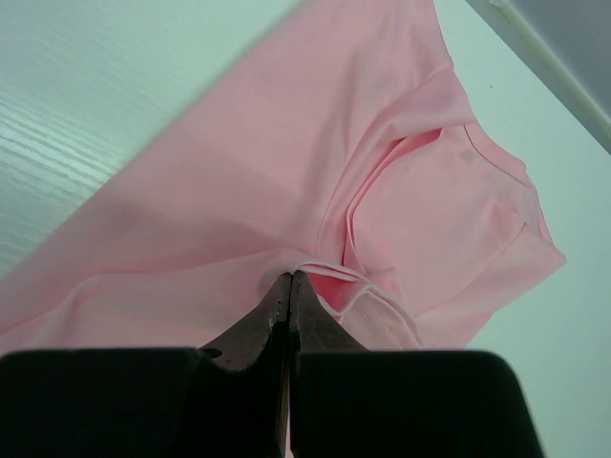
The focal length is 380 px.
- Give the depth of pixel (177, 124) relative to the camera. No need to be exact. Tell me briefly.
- 20 centimeters or so.
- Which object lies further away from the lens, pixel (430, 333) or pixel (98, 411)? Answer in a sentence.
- That would be pixel (430, 333).
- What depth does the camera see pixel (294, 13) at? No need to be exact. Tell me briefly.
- Approximately 22 centimeters.
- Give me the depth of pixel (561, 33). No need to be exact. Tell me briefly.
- Estimated at 30 centimeters.
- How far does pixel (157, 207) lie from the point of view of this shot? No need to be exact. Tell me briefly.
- Depth: 19 centimeters.
